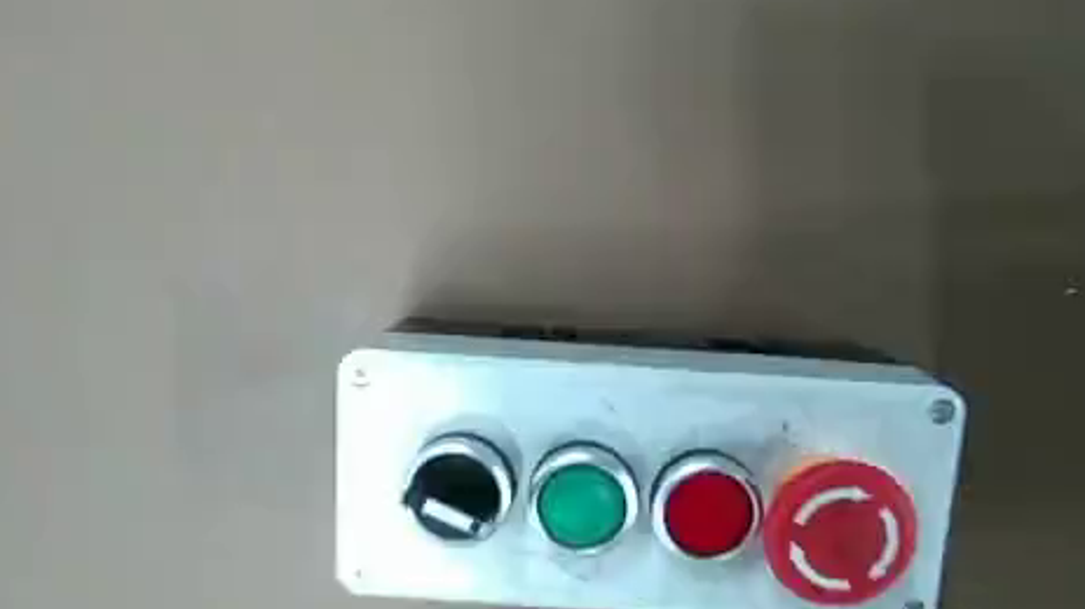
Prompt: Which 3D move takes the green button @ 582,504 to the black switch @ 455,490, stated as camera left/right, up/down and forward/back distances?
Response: Left by 3.3 cm, then up by 0.4 cm, then back by 0.2 cm.

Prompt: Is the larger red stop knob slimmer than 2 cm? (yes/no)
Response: No.

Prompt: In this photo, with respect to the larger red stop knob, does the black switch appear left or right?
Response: Left.

